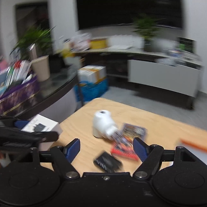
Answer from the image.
**Looking at this photo, what's the depth of point (x=136, y=135)?**
approx. 251 millimetres

**What is the direct line distance between the black charger at (x=107, y=162) and point (x=71, y=57)?**
approx. 1336 millimetres

**Depth estimate for the black charger at (x=107, y=162), please.**
approx. 201 millimetres

**Distance from camera: which is greater, point (x=62, y=99) or point (x=119, y=127)?**
point (x=62, y=99)

**How far away from the viewer does point (x=101, y=44) sit?**
approx. 1305 millimetres

**Depth-wise, which is further back, point (x=71, y=57) or point (x=162, y=31)?**
point (x=71, y=57)

